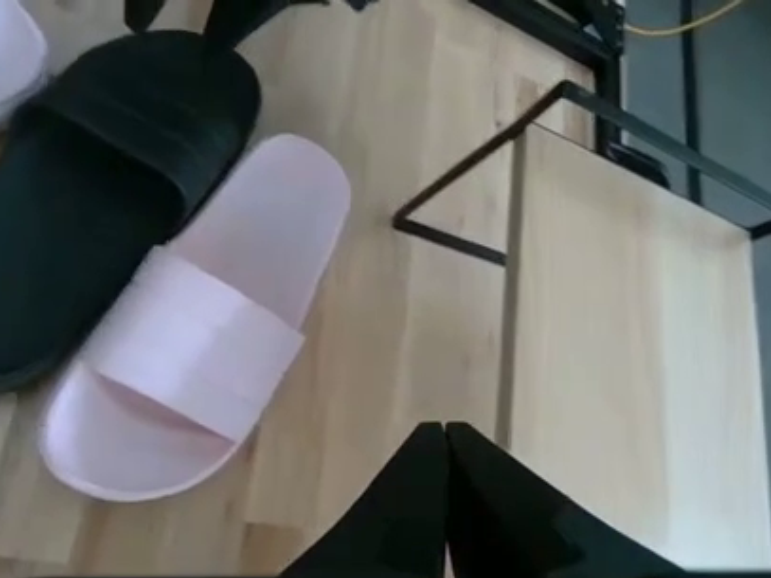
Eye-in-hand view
fingertip-to-black slide seen at x=129, y=135 lateral offset: Left 151 mm.
the black slide seen at x=129, y=135 offset from the fingertips along pointing direction: 245 mm.
